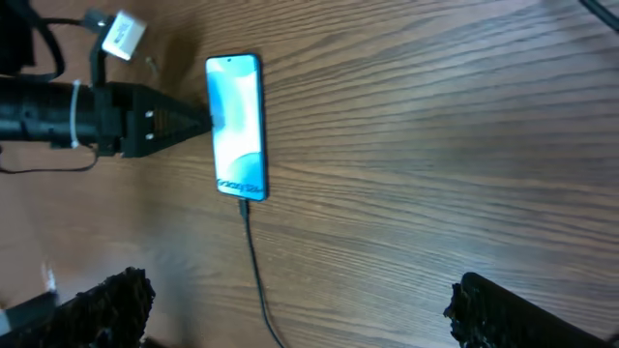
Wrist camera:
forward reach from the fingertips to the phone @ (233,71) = 26.7 cm
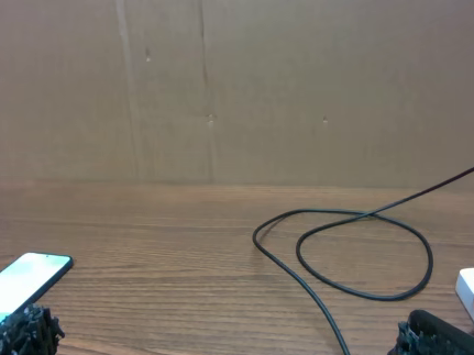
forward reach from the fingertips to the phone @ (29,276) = 26.5 cm
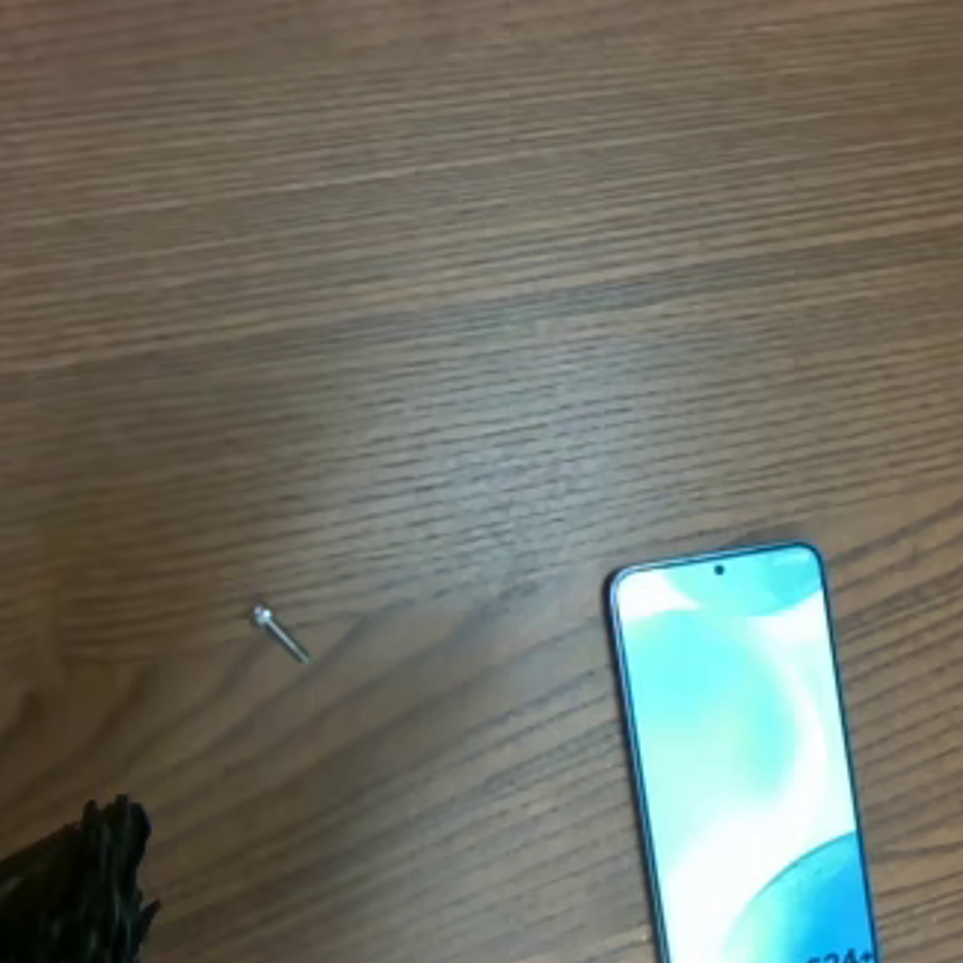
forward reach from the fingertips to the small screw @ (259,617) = 17.7 cm
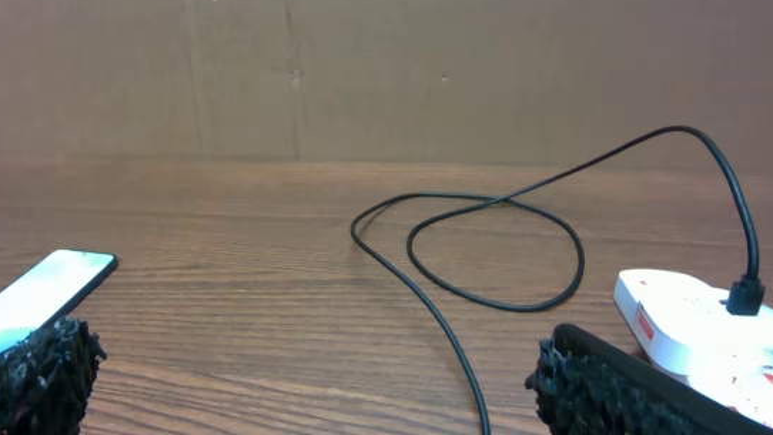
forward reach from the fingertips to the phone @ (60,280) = 26.5 cm
